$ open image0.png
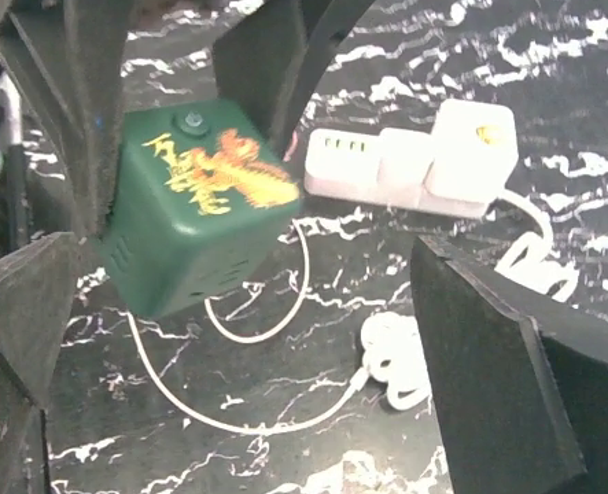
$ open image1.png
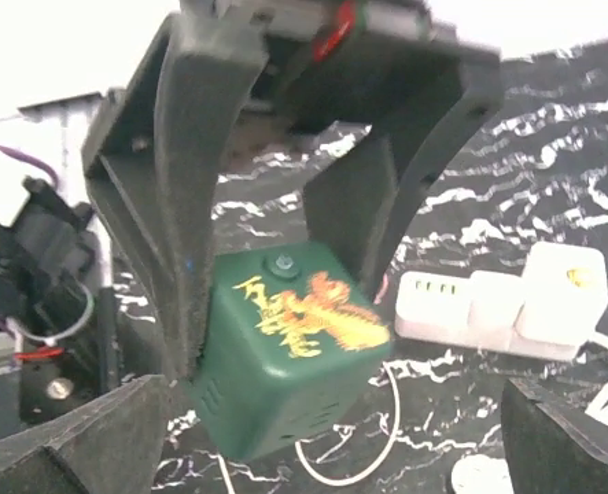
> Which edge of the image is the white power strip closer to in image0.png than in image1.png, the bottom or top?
top
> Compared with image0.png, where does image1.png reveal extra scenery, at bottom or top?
top
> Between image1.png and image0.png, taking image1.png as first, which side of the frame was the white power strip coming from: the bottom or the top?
the bottom
